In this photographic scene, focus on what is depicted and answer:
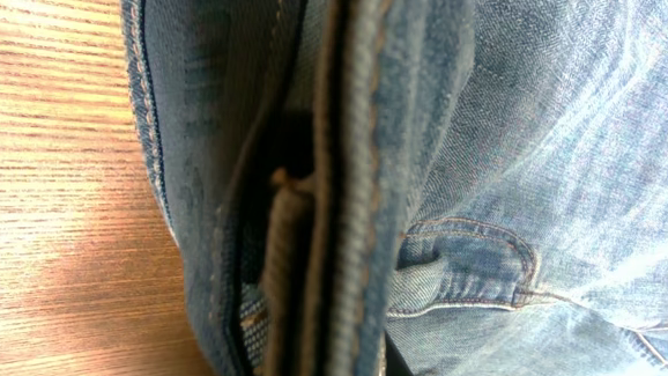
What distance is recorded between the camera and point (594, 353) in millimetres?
284

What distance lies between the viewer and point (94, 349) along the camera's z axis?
155 millimetres

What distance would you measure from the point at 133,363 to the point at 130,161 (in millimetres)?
98

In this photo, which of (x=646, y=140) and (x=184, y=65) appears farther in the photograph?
(x=646, y=140)

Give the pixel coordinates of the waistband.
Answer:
(366, 153)

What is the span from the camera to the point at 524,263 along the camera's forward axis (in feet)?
0.762

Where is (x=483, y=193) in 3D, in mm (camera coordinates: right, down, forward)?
(80, 3, 200)

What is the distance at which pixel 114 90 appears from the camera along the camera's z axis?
115mm

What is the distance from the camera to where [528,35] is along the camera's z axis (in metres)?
0.166

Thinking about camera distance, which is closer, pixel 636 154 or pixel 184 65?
pixel 184 65

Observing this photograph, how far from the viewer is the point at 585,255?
0.797 feet

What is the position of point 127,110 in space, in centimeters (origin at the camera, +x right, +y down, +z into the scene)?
(-6.6, -2.5, 11.9)

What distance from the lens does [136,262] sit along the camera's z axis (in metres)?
0.143

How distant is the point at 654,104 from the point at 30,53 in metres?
0.280

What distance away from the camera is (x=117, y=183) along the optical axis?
0.128m

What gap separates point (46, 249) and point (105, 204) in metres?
0.027

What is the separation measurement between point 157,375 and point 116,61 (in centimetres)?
14.0

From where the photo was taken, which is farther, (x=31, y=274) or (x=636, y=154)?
(x=636, y=154)
